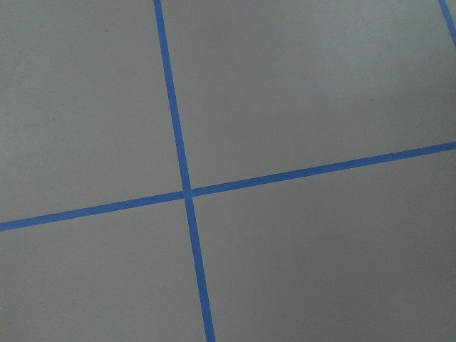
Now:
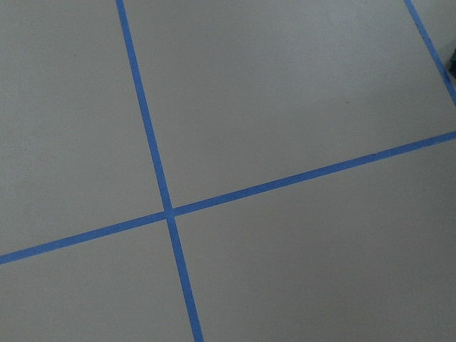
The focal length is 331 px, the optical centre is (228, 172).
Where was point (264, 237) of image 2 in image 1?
[277, 225]
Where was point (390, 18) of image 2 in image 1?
[422, 19]
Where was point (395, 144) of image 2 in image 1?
[415, 146]
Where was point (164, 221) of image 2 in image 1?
[183, 200]
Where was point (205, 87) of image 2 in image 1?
[232, 73]
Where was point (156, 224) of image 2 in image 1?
[174, 202]
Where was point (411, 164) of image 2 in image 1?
[429, 166]
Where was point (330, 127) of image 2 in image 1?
[352, 123]
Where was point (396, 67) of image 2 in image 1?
[424, 69]
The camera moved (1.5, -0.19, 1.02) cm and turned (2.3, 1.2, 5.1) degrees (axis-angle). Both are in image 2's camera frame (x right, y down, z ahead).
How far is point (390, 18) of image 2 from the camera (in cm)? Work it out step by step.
Same point in image 1: (422, 19)
Lens distortion: small
Without the rotation = (422, 19) rotated by (-2.3, -1.2, -5.1) degrees = (396, 21)
Parallax in x = 396 - 390 = 6 px, too small to triangulate
Depth by eye ≈ 46.9 cm
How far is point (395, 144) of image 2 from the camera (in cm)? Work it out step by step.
Same point in image 1: (415, 146)
Lens distortion: small
Without the rotation = (415, 146) rotated by (-2.3, -1.2, -5.1) degrees = (403, 144)
Parallax in x = 403 - 395 = 8 px, too small to triangulate
Depth by eye ≈ 42.4 cm
